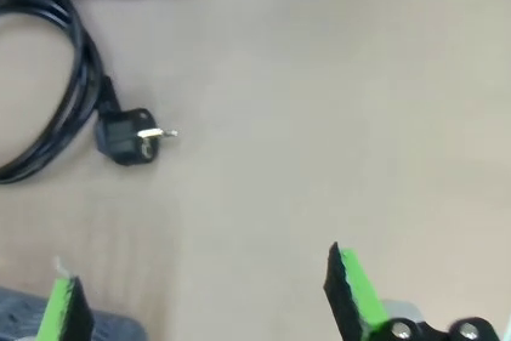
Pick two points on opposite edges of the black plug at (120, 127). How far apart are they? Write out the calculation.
Actual size ≈ 5.2 cm
Endpoints: (97, 108), (155, 156)
Size in pixels = √((155 − 97)² + (156 − 108)²) = 75 px
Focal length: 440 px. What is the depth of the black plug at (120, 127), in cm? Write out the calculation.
Distance from the camera = focal length × actual size ÷ size in pixels = 440 × 5.2 ÷ 75 = 30.5 cm
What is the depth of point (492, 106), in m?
0.292
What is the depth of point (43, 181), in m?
0.315
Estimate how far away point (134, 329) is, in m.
0.309
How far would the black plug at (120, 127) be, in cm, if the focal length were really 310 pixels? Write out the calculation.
Distance from the camera = focal length × actual size ÷ size in pixels = 310 × 5.2 ÷ 75 = 21.5 cm
